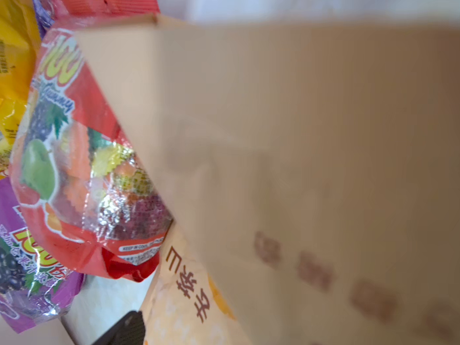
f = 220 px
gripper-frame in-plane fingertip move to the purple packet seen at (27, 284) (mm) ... 207 left, 77 down
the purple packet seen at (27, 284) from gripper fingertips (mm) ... 240
